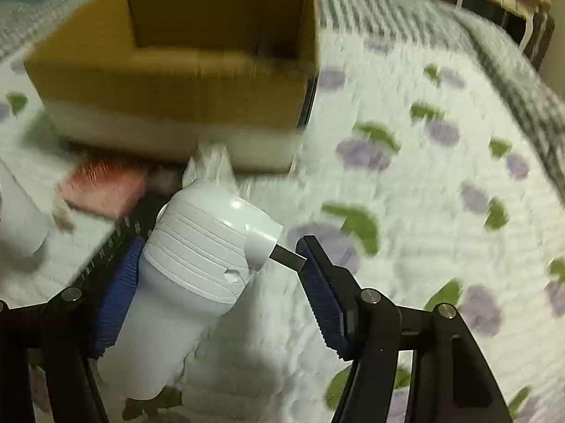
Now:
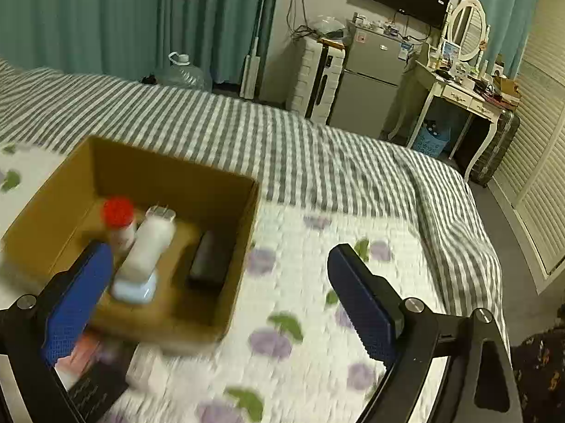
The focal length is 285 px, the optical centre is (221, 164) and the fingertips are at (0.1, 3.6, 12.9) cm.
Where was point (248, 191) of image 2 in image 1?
out of view
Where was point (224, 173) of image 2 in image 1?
out of view
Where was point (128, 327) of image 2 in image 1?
[184, 104]
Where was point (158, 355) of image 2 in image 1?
[226, 158]
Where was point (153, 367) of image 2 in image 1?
[221, 165]
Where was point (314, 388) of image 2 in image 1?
[431, 206]
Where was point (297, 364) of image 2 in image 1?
[402, 178]
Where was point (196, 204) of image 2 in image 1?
[245, 27]
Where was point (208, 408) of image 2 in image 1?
[306, 230]
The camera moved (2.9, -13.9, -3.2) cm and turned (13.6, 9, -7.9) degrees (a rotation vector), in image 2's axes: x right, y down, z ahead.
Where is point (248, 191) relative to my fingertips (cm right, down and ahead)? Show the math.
Match in image 1: out of view, so can't triangulate
Estimated depth ≈ 33.6 cm
Right of the camera = (x − centre x) × depth ÷ focal length = (248 − 221) × 33.6 ÷ 285 = 3.2 cm
Down from the camera = (y − centre y) × depth ÷ focal length = (191 − 164) × 33.6 ÷ 285 = 3.2 cm
Offset = (right, down, depth) − fingertips = (3.2, 3.2, 33.6) − (0.1, 3.6, 12.9) = (3.1, -0.4, 20.7) cm
Would the fingertips close on that exact spot? no
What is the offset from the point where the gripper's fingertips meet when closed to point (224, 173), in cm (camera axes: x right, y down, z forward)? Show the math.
Match in image 1: out of view, so can't triangulate
Estimated depth ≈ 32.7 cm
Right of the camera = (x − centre x) × depth ÷ focal length = (224 − 221) × 32.7 ÷ 285 = 0.3 cm
Down from the camera = (y − centre y) × depth ÷ focal length = (173 − 164) × 32.7 ÷ 285 = 1.0 cm
Offset = (right, down, depth) − fingertips = (0.3, 1.0, 32.7) − (0.1, 3.6, 12.9) = (0.2, -2.6, 19.8) cm
Would the fingertips close on that exact spot? no
